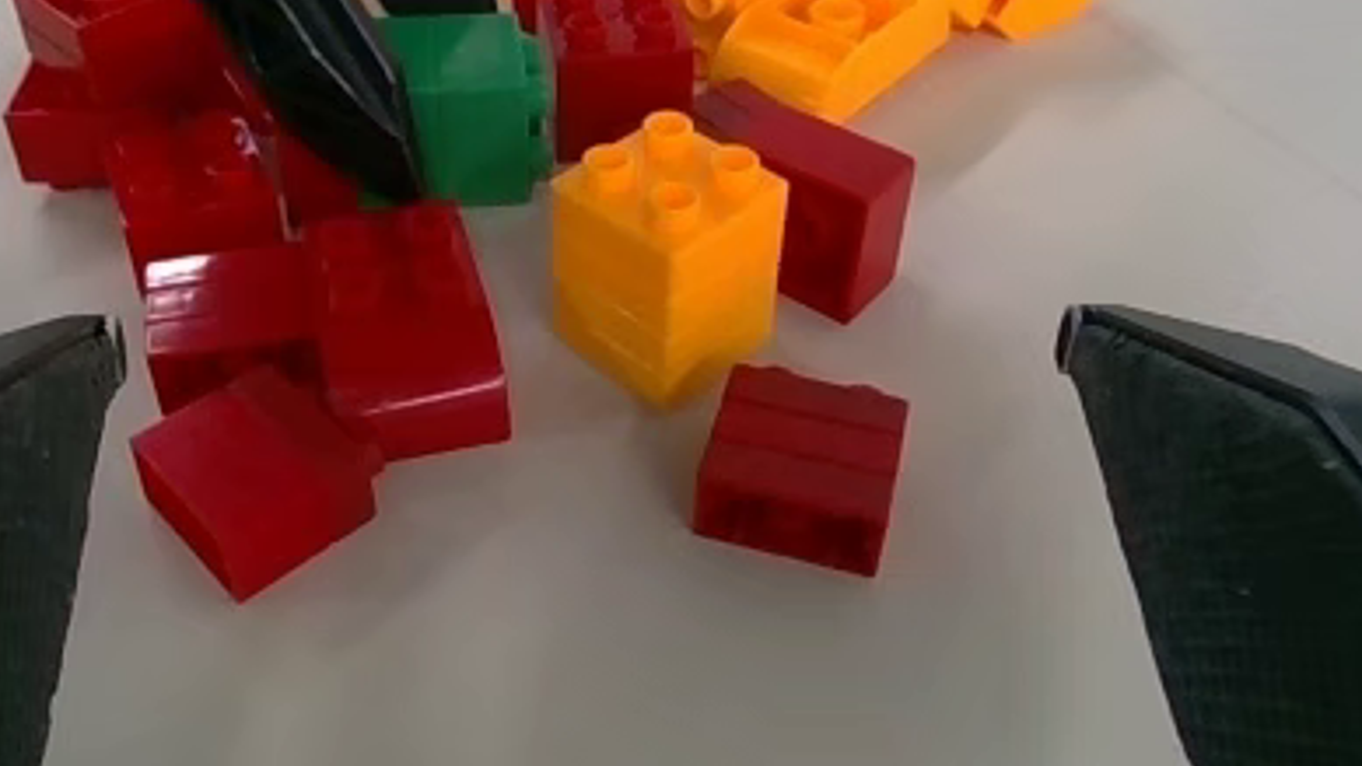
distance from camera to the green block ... 281 mm.
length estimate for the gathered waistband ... Not visible.
